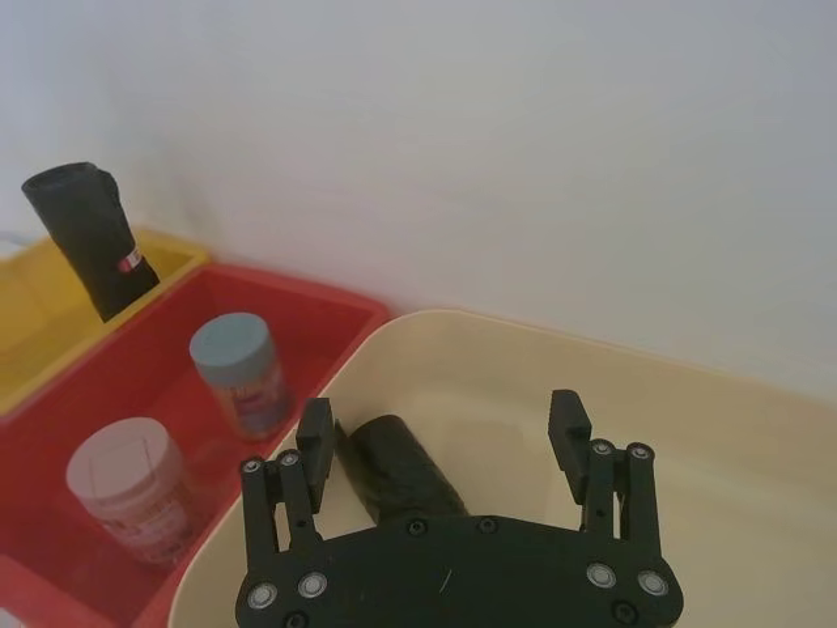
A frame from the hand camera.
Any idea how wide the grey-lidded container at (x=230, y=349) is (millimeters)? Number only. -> 43
